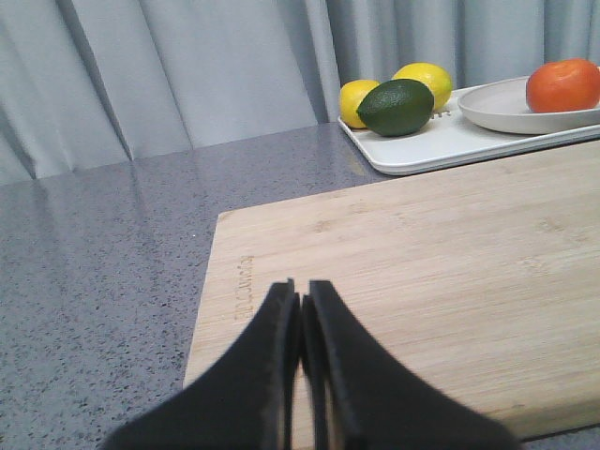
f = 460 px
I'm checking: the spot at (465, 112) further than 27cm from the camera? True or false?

True

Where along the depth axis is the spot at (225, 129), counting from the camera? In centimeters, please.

It's about 66.6cm away.

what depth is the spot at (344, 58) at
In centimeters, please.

It's roughly 67.8cm from the lens.

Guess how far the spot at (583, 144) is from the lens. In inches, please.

Estimated at 15.2in.

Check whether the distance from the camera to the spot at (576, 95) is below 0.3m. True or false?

False

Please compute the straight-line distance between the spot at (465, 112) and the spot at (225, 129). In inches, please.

13.0in or so.

